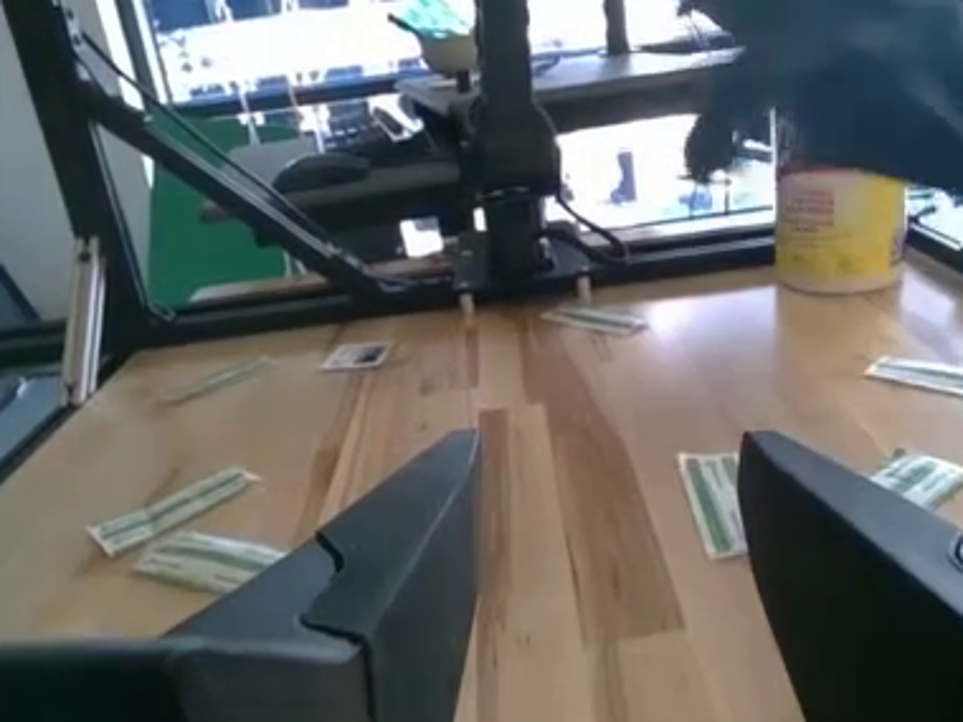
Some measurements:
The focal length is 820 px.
planar TCP move to the green-and-white strip at (138,525): Left: 244mm / down: 217mm
the green-and-white strip at (138,525) forward separation from the jaw tips along the gripper's pointing direction: 298mm
